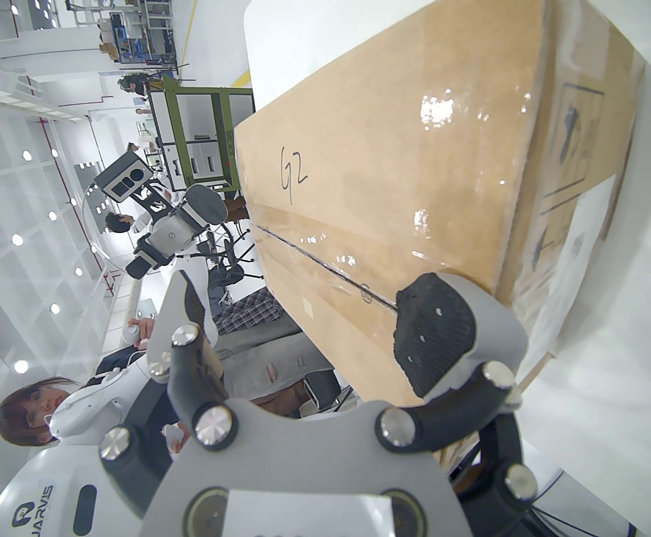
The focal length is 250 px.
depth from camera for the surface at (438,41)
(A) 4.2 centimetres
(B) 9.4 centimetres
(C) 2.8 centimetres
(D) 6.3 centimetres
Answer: (D) 6.3 centimetres
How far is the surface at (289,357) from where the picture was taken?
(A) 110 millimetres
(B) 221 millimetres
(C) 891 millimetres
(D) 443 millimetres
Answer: (C) 891 millimetres
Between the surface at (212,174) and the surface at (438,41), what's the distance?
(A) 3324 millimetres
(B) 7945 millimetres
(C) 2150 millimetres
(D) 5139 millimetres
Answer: (C) 2150 millimetres
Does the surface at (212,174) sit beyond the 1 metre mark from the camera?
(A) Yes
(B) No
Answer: (A) Yes
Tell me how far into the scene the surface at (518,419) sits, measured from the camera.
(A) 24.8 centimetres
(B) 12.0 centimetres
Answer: (A) 24.8 centimetres
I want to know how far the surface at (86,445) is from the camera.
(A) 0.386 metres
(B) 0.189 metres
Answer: (A) 0.386 metres
